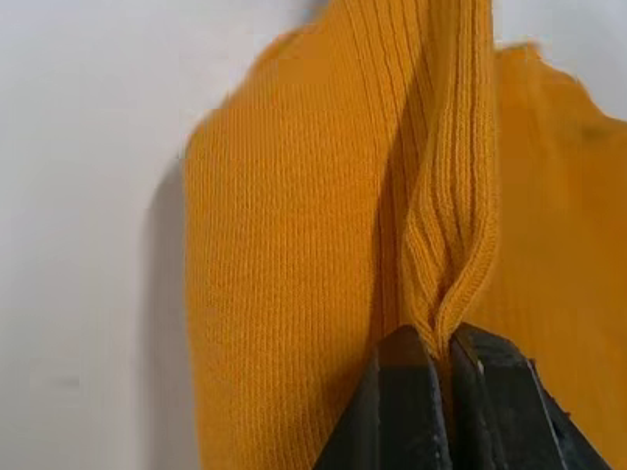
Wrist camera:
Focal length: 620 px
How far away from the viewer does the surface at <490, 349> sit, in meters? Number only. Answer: 0.078
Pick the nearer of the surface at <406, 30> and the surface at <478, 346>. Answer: surface at <478, 346>
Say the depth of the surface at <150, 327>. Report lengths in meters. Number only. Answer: 0.144
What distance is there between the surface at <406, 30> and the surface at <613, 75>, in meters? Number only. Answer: 0.198
